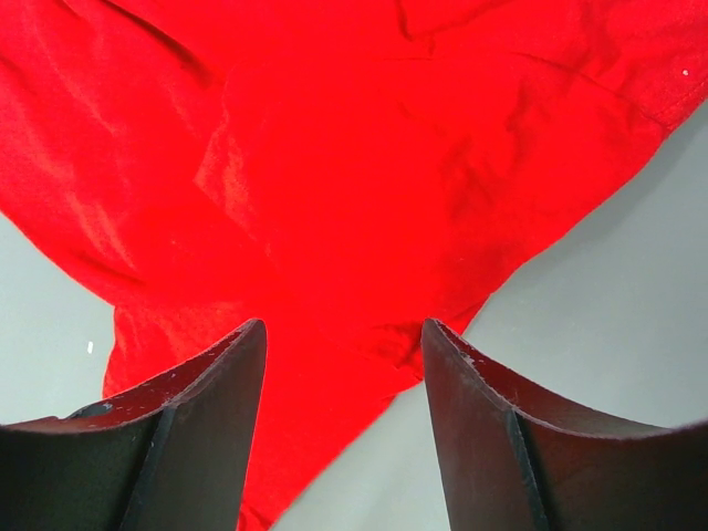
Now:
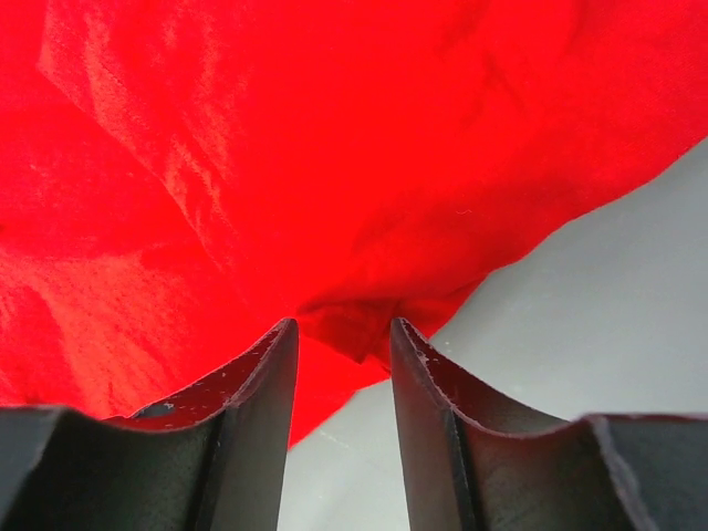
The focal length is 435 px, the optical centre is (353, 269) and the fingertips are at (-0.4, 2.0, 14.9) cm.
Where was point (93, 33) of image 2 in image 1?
[232, 162]
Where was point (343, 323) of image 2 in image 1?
[386, 341]
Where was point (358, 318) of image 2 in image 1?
[393, 337]
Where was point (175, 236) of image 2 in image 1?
[269, 286]
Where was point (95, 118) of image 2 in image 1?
[224, 210]
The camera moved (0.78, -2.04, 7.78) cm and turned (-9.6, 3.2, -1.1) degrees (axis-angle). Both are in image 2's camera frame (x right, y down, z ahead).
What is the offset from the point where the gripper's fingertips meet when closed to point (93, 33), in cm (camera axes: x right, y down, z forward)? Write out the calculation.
Same point in image 1: (232, 162)
Lens distortion: small
Without the rotation = (232, 162) rotated by (9.6, -3.2, 1.1) degrees = (200, 75)
Disparity in x = 200 - 93 = 107 px
Pixels from centre = 200 - 353 = -153 px
Depth = (focal length · move right - pixels from centre · move ahead) / disparity = (435 · 0.78 - (-153) · 7.78) / 107 = (339.3 - (-1190.34)) / 107 = 1529.64 / 107 = 14.3 cm
Right of the camera ≈ -8.7 cm
Down from the camera ≈ -7.9 cm
Offset = (right, down, depth) - fingertips = (-8.7, -7.9, 14.3) - (-0.4, 2.0, 14.9) = (-8.3, -9.9, -0.6) cm
Would the fingertips close on that exact spot? no
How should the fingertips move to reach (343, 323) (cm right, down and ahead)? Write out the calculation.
Same point in image 1: (386, 341)
Lens distortion: small
Without the rotation = (386, 341) rotated by (9.6, -3.2, 1.1) degrees = (361, 268)
Disparity in y = 268 - 323 = -55 px
Pixels from centre = 268 - 269 = -1 px
Depth = (focal length · move down - pixels from centre · move ahead) / disparity = (435 · (-2.04) - (-1) · 7.78) / (-55) = (-887.4 - (-7.78)) / (-55) = -879.62 / (-55) = 16.0 cm
Right of the camera = (x - centre x) · depth / focal length = (343 - 353) · 16.0 / 435 = -0.4 cm
Down from the camera = (y - centre y) · depth / focal length = (323 - 269) · 16.0 / 435 = 2.0 cm
Offset = (right, down, depth) - fingertips = (-0.4, 2.0, 16.0) - (-0.4, 2.0, 14.9) = (0.0, 0.0, 1.1) cm
Would the fingertips close on that exact spot? maybe
